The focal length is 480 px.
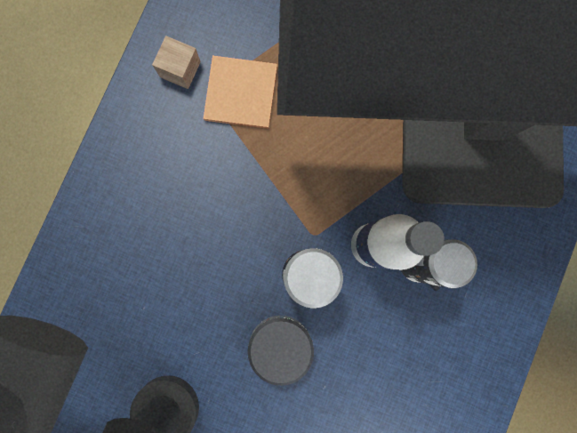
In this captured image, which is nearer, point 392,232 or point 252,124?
point 392,232

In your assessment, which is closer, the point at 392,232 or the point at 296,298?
the point at 392,232

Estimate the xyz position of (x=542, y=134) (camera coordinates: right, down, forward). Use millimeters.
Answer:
(350, -113, 666)

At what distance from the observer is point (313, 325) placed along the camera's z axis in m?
0.645

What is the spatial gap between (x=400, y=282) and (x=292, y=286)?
195mm

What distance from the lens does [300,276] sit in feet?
1.733

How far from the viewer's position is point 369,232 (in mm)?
542

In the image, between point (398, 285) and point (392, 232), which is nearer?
point (392, 232)

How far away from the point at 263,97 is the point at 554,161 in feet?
1.341

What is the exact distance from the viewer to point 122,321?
0.637 m

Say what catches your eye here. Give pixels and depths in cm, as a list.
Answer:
- can (280, 350): 60.6 cm
- block (176, 62): 62.5 cm
- bottle (396, 242): 47.3 cm
- monitor (480, 78): 42.0 cm

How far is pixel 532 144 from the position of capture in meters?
0.665

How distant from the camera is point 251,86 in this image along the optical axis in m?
0.659

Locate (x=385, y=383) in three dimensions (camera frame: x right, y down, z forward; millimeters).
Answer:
(129, 223, 641)

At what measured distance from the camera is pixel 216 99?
0.656 m

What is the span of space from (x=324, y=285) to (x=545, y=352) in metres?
1.081

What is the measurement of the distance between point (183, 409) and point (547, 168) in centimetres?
57.9

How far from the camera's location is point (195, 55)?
63.7 centimetres
